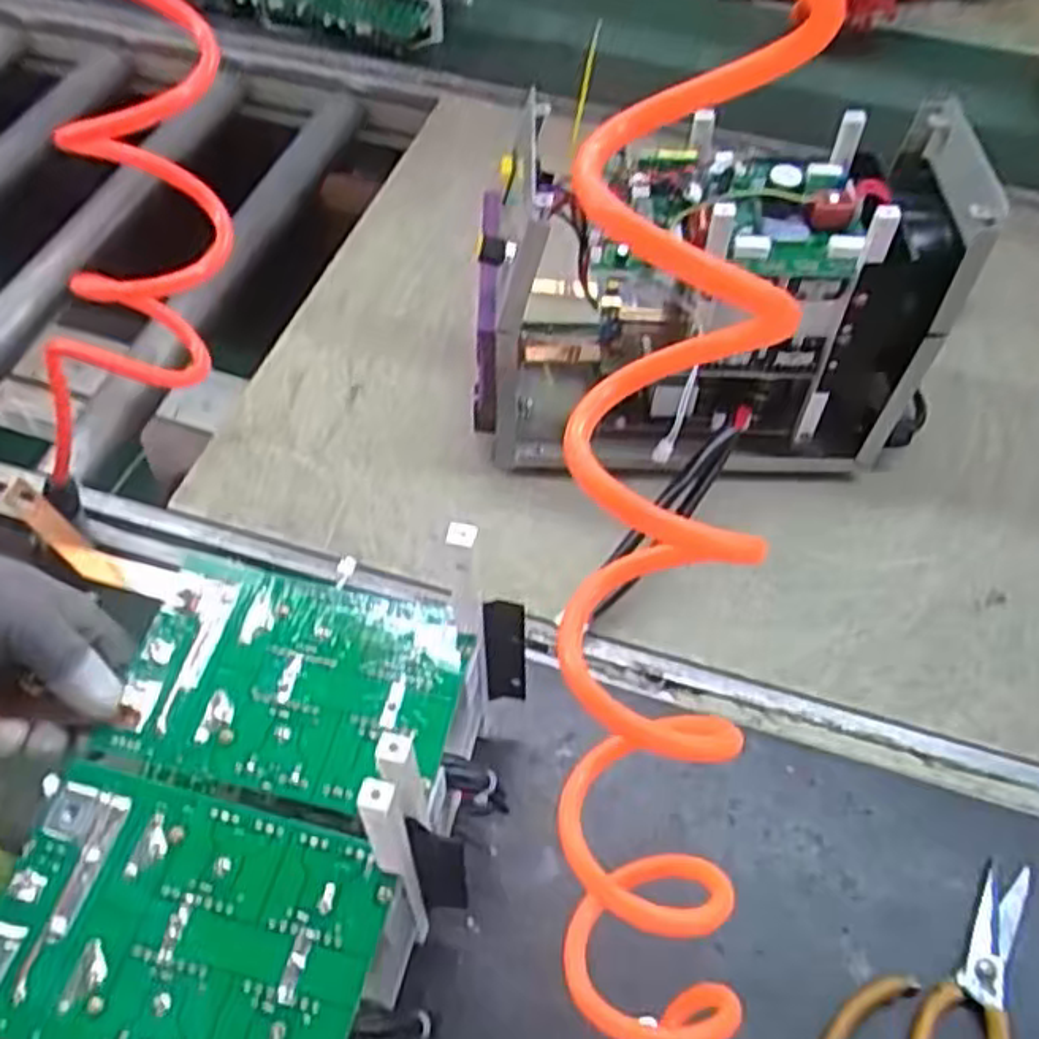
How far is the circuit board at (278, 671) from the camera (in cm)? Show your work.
Opposite edges: (137, 653), (451, 724)
Actual size ≈ 16.2 cm
Apparent size = sqrt((451 - 137)^2 + (724 - 653)^2) = 322 px
Focal length ≈ 920 px
Depth = focal length * actual size / apparent size = 920 * 16.2 / 322 = 46.3 cm
